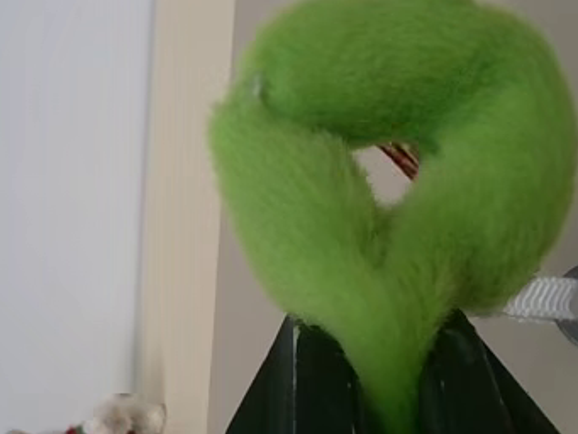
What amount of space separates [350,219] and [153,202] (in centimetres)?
38.7

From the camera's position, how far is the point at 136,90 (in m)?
0.534

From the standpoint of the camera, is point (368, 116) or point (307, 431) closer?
point (307, 431)

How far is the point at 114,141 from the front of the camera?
53.4 centimetres

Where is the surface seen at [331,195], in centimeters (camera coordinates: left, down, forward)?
(-0.5, -0.2, 7.5)

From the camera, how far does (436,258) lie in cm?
7.4

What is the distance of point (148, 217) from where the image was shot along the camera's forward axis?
46.3cm

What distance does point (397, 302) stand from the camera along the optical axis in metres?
0.071

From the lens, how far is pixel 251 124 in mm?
81

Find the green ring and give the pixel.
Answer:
(385, 173)

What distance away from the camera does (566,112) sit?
0.083m

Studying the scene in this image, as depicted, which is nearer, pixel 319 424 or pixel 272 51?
pixel 319 424

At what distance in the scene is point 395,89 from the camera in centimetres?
8.2

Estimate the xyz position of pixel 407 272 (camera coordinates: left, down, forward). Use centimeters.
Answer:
(-1.3, 0.6, 7.3)

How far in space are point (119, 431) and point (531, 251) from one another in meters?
0.365

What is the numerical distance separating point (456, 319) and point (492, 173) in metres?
0.018

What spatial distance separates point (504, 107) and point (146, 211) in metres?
0.415
